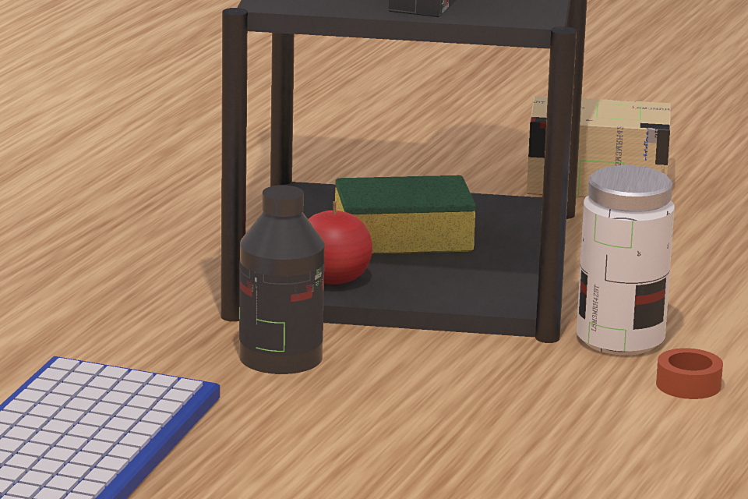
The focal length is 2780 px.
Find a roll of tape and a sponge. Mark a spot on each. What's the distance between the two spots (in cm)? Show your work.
Roll of tape: at (689, 373), depth ≈ 199.6 cm
Sponge: at (411, 212), depth ≈ 219.2 cm
Difference in the image plane ≈ 22.9 cm
Depth difference = 219.2 − 199.6 = 19.6 cm
Total distance = √(difference in the image plane² + depth difference²) = √(22.9² + 19.6²) = 30.1 cm
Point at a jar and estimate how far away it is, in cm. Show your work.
Pixel: (625, 260)
Edges: (619, 354), (631, 165)
Size in the image = √((631 − 619)² + (354 − 165)²) = 189 px
Actual size ≈ 14.0 cm
Depth = focal length × actual size / size in the image = 2780 × 14.0 / 189 = 205.9 cm
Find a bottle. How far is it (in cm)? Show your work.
Pixel: (281, 287)
Edges: (280, 373), (283, 185)
Size in the image = √((283 − 280)² + (373 − 185)²) = 188 px
Actual size ≈ 13.8 cm
Depth = focal length × actual size / size in the image = 2780 × 13.8 / 188 = 204.1 cm
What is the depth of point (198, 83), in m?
2.627
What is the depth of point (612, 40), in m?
2.783
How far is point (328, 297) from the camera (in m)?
2.120
